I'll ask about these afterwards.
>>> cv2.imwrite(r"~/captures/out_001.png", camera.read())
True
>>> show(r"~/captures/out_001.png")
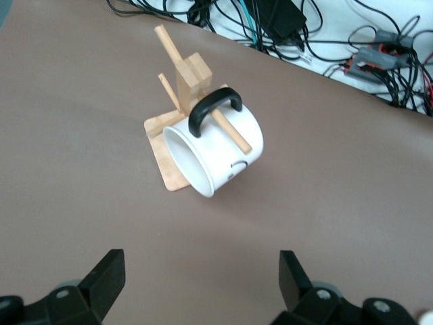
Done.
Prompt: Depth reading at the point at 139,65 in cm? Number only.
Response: 58.3

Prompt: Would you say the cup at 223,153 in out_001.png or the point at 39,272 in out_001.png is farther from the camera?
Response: point at 39,272 in out_001.png

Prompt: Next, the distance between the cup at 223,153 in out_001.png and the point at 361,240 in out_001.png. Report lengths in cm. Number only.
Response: 47.7

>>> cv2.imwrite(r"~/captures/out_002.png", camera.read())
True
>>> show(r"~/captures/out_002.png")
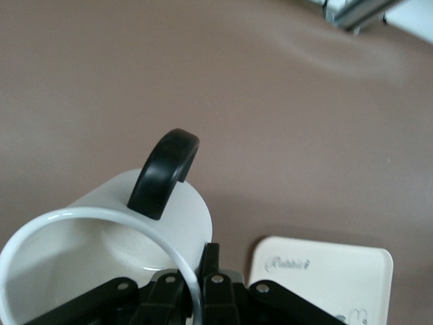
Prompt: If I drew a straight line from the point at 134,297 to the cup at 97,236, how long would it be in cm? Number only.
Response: 9.1

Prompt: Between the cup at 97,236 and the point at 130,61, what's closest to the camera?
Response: cup at 97,236

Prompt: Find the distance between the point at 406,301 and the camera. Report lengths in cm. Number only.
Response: 55.0

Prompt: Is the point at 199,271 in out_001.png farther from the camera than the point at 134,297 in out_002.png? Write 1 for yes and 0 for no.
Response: 1

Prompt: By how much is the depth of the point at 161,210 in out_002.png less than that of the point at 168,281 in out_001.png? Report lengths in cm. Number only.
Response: 41.5

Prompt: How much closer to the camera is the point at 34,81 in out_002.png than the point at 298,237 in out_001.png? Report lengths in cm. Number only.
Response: 20.8

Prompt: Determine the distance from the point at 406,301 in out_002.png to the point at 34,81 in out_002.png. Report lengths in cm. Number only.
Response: 77.2

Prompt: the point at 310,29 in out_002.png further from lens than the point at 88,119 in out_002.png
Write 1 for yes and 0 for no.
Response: 1

